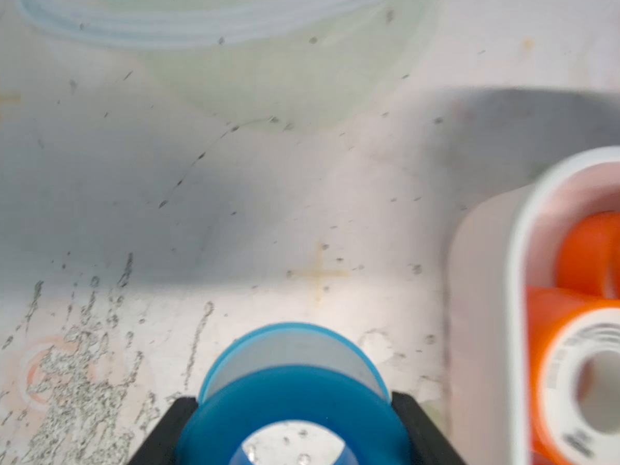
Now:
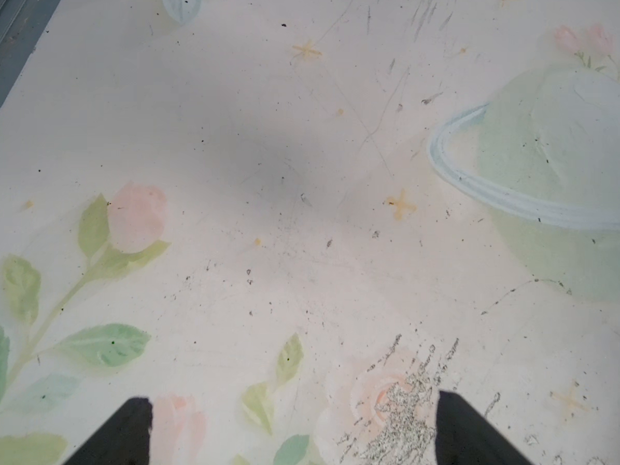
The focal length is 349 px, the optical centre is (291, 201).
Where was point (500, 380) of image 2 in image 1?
[209, 285]
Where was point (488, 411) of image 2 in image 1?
[200, 331]
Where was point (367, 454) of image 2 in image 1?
[32, 454]
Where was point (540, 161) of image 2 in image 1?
out of view
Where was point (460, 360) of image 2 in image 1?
[141, 281]
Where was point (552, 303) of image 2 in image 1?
[266, 150]
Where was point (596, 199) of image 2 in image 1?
out of view
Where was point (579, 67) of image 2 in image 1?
out of view
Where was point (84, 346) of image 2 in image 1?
out of view
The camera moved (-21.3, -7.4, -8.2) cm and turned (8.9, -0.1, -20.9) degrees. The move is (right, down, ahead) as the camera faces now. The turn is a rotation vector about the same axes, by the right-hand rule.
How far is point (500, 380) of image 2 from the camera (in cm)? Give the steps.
Match in image 1: (209, 285)
Lens distortion: small, but non-square pixels can throw off triangulation
Depth ~ 25.6 cm
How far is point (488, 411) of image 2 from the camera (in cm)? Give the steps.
Match in image 1: (200, 331)
Lens distortion: small, but non-square pixels can throw off triangulation
Depth ~ 25.1 cm
